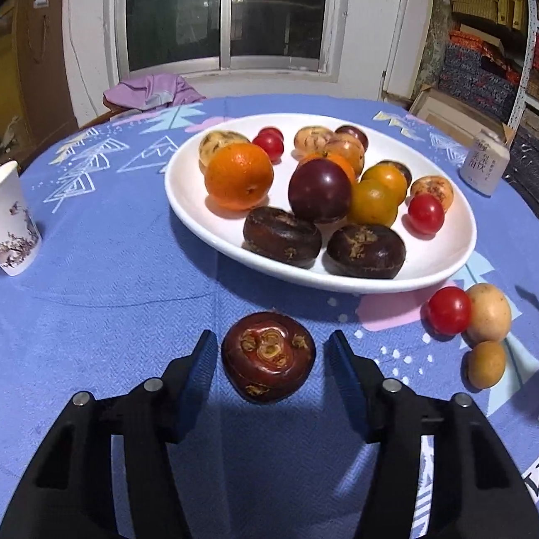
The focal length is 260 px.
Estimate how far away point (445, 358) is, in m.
0.122
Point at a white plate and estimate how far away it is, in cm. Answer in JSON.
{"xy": [454, 249], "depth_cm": 14.3}
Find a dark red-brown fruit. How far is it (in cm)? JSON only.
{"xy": [267, 350], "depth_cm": 10.2}
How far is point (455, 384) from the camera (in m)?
0.111
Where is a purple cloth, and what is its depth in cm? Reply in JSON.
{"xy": [147, 92], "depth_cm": 70.6}
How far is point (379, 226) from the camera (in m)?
0.141
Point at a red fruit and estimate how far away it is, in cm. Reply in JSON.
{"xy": [447, 311], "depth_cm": 12.0}
